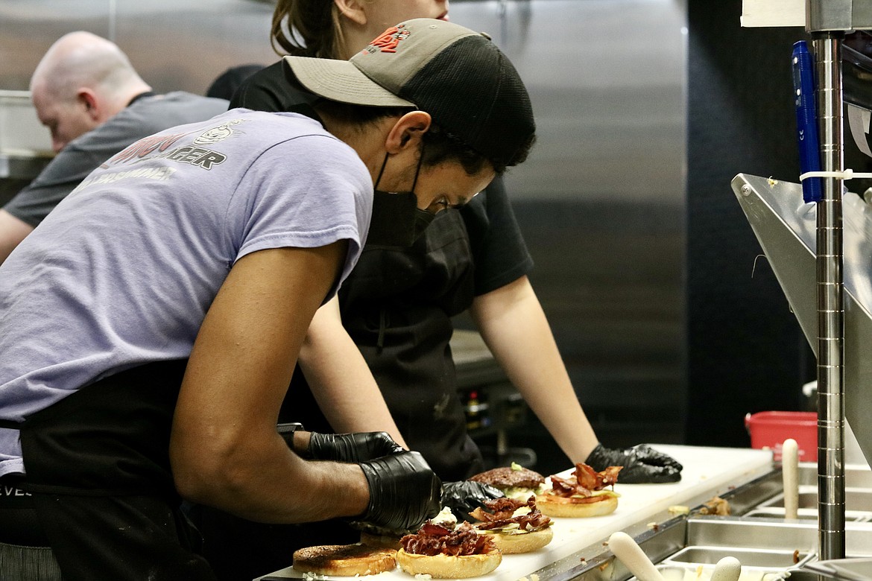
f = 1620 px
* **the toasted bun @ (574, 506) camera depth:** 2.06 meters
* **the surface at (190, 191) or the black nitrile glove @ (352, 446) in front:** The surface at (190, 191)
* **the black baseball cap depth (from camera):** 1.79 meters
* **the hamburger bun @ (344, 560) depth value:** 1.78 meters
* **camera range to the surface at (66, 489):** 1.63 meters
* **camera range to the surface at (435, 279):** 2.30 meters
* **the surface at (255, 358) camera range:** 1.57 meters
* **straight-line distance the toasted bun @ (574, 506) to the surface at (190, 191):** 0.71 meters
